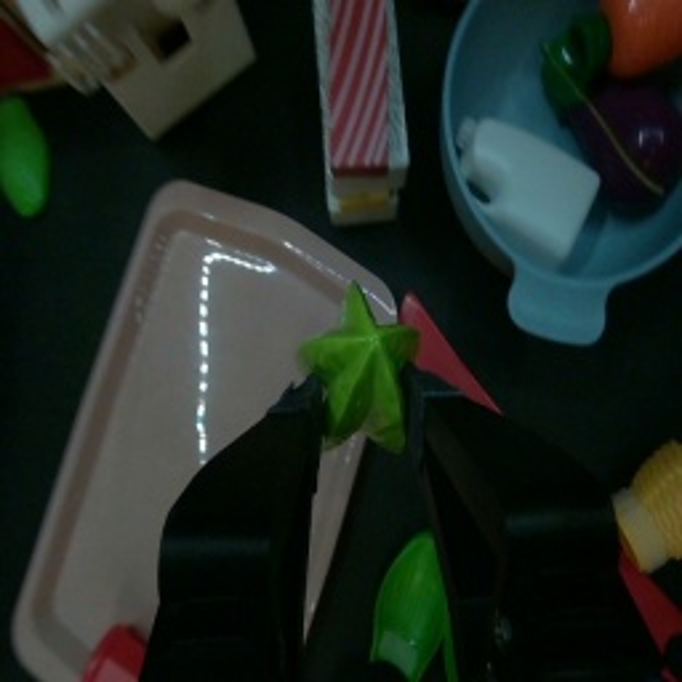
- What depth would a depth sensor at the camera report for the point at (416, 651)? Tell me briefly.
- About 0.209m.
- Point to a blue bowl.
- (560, 307)
- From the camera's point of view, is the point at (371, 534) more than 0.51m away?
- No
- Point to a pink tray, then give the depth in metres.
- (214, 400), 0.253m
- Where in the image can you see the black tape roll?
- I can't find the black tape roll in this picture.
